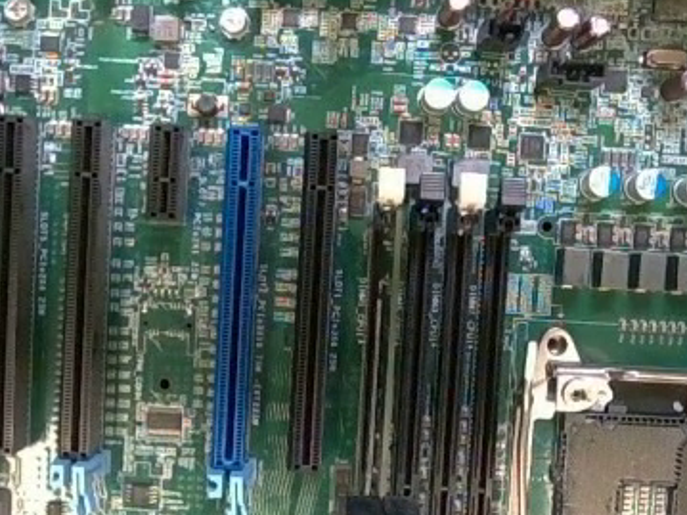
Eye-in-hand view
How far is the spot at pixel column 393, row 401 from me, looking through this camera? Report lengths in millimeters.
203

How far off is the ram at column 376, row 374 from whoever took this picture? Report lengths in millimeters.
203

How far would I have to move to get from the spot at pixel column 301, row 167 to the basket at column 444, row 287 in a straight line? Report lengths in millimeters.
basket not visible

Point to the motherboard.
column 169, row 67

